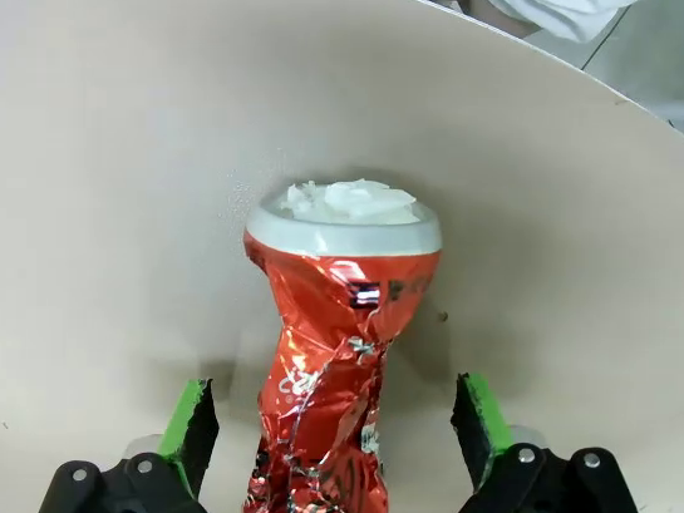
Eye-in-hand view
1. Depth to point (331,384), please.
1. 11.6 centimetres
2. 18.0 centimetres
1
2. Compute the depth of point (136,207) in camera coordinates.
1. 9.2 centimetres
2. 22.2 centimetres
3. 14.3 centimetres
3
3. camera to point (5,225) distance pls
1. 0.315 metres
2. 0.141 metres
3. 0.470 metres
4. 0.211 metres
2
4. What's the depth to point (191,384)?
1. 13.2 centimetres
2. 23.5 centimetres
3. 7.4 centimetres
1
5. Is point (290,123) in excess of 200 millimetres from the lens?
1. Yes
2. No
2
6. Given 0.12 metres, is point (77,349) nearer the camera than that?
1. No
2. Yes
1
